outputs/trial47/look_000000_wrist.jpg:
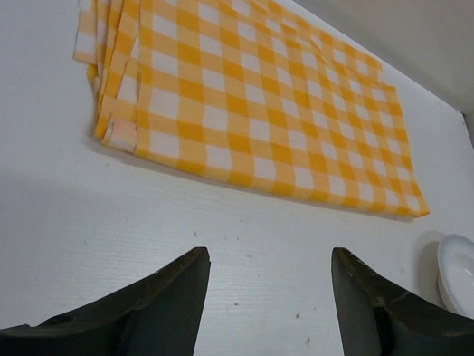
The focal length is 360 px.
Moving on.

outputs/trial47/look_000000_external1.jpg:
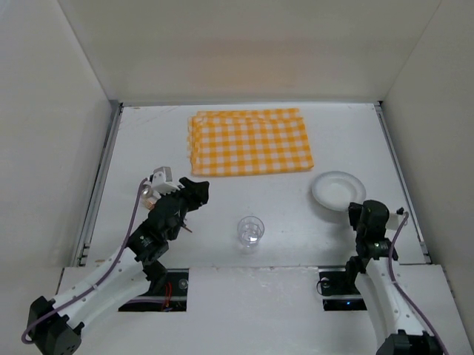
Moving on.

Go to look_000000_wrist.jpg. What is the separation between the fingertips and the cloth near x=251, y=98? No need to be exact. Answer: 29 centimeters away.
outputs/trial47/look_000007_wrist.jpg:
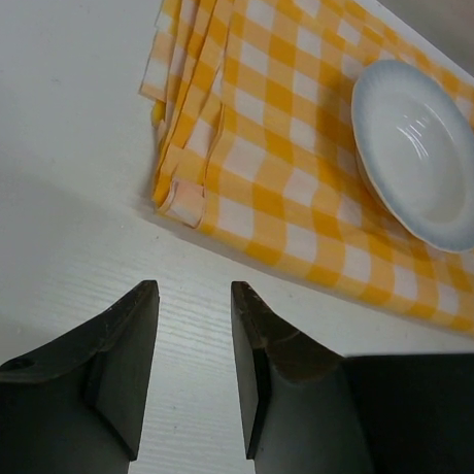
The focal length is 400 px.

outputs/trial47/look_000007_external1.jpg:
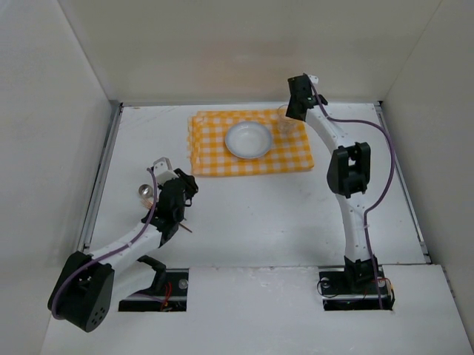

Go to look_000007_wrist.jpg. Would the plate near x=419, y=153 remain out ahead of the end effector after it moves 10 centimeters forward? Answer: yes
